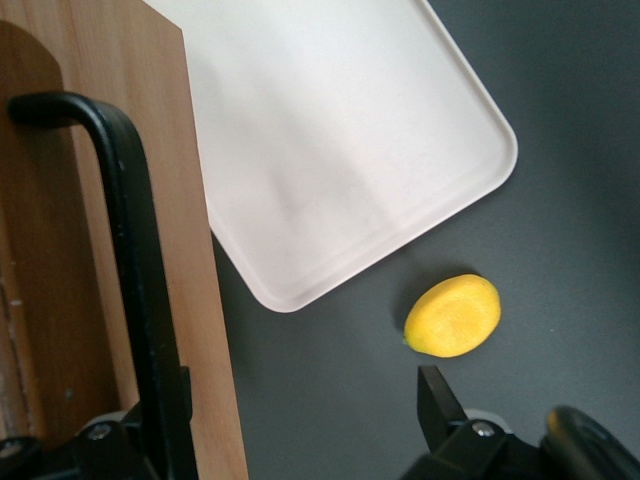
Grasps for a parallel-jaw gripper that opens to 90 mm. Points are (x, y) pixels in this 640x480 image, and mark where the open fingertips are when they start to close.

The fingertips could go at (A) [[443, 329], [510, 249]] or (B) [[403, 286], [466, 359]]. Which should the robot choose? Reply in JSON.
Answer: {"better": "B", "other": "finger_hits_object"}

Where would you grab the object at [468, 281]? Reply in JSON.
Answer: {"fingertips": [[411, 278], [487, 346]]}

